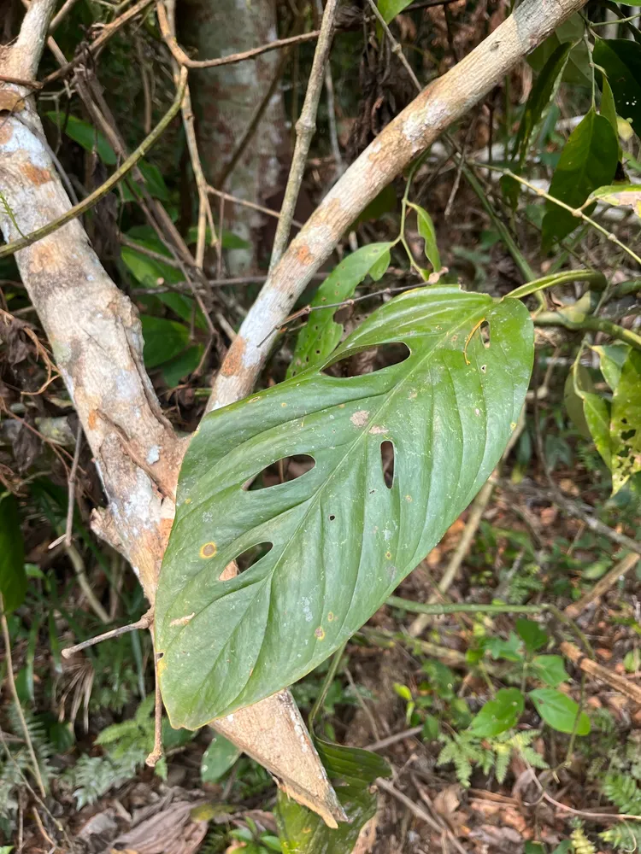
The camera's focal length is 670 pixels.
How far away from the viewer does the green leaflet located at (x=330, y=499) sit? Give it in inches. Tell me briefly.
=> The green leaflet located at (x=330, y=499) appears at a camera distance of 13.6 inches.
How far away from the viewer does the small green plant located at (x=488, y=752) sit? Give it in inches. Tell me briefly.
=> The small green plant located at (x=488, y=752) appears at a camera distance of 25.5 inches.
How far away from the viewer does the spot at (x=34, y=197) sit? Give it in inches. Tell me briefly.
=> The spot at (x=34, y=197) appears at a camera distance of 17.9 inches.
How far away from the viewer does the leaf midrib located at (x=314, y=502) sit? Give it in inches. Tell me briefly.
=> The leaf midrib located at (x=314, y=502) appears at a camera distance of 13.5 inches.
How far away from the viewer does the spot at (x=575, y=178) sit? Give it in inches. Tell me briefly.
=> The spot at (x=575, y=178) appears at a camera distance of 19.0 inches.
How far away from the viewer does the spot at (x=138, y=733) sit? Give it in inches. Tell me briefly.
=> The spot at (x=138, y=733) appears at a camera distance of 24.7 inches.
